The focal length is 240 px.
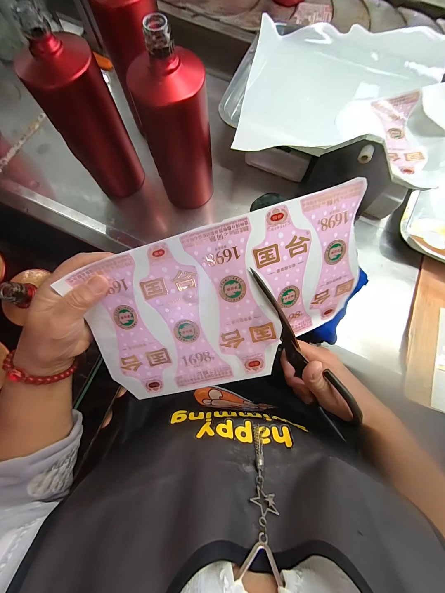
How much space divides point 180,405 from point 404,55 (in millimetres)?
657

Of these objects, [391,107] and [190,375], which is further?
[391,107]

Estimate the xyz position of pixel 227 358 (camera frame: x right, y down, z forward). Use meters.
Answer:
(0.005, 0.065, 0.246)

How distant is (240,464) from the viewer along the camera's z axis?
20.0 cm

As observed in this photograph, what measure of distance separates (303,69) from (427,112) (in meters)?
0.216

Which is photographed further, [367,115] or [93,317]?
[367,115]

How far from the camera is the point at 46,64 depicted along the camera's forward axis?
25.0 cm

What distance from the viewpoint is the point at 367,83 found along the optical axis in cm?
40.7

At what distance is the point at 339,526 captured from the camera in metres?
0.143

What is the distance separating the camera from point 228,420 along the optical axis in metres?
0.243

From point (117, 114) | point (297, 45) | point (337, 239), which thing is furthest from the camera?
point (297, 45)

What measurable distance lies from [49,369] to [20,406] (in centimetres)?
4.5

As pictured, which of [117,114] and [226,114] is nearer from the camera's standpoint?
[117,114]

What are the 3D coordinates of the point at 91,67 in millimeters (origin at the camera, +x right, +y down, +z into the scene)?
(-154, -270, 276)

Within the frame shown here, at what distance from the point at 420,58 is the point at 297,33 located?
0.211 metres

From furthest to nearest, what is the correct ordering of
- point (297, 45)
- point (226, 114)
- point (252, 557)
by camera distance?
point (297, 45) → point (226, 114) → point (252, 557)

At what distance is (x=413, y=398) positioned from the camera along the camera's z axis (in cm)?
32.6

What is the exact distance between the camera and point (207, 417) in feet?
0.833

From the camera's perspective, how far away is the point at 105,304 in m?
0.242

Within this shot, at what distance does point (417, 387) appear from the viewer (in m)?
0.327

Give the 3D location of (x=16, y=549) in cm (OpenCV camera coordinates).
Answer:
(-13.9, 17.1, 15.8)

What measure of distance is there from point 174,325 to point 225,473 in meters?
0.135

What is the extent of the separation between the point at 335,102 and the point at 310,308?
0.392 meters
